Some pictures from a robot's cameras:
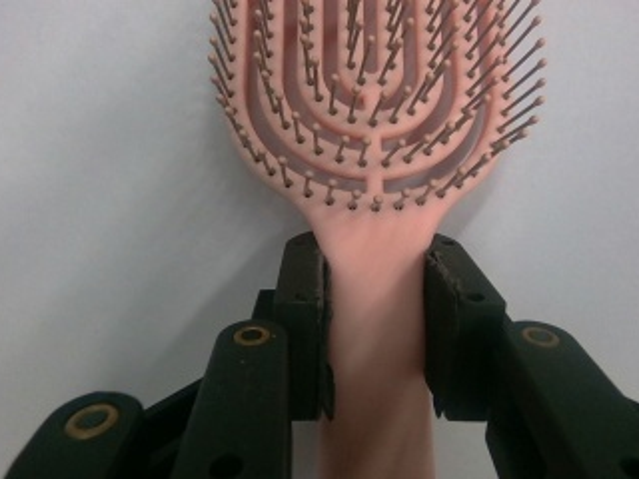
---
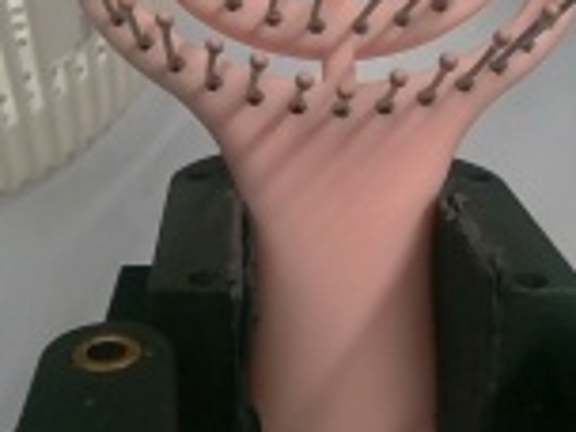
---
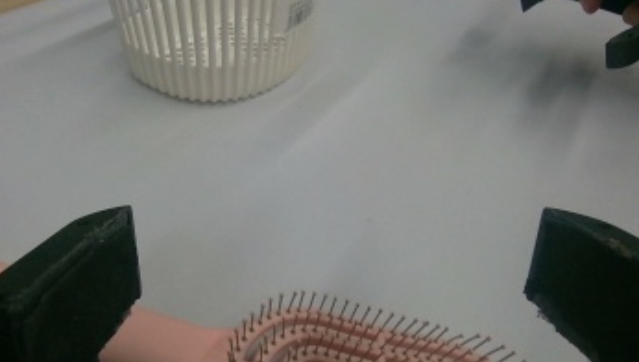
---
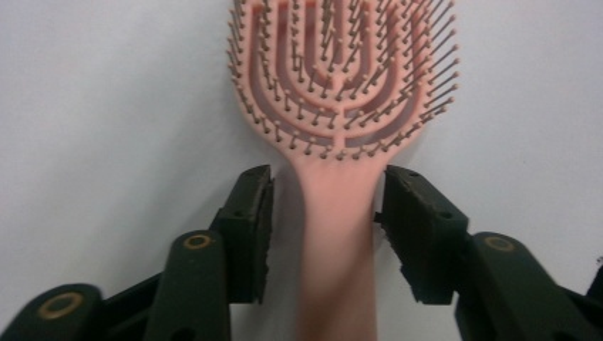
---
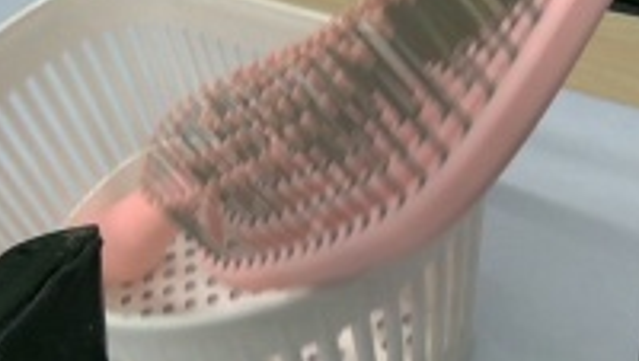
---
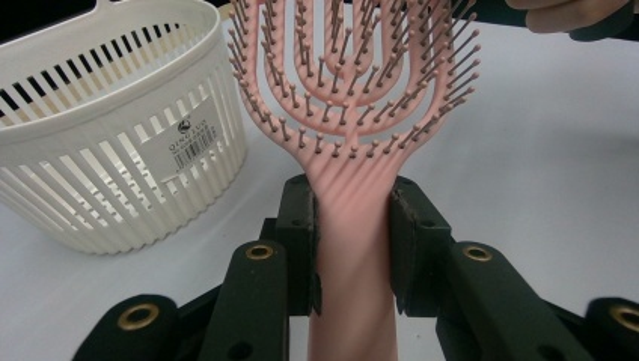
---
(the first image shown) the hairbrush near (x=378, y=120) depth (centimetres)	8
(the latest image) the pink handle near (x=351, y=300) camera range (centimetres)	9
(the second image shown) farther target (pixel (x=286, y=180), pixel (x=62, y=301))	pixel (x=62, y=301)
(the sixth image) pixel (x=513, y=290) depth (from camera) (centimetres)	6
